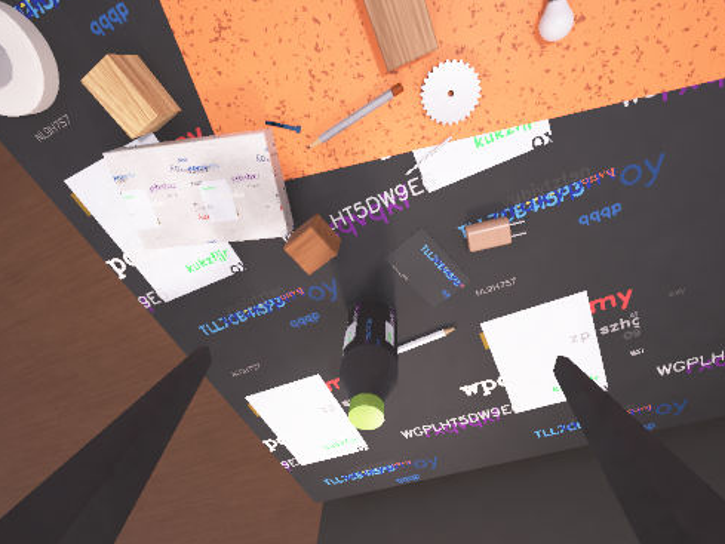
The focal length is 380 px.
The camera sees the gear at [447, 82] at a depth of 12.6 inches.
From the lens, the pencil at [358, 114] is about 13.2 inches away.
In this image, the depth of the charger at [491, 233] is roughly 14.7 inches.
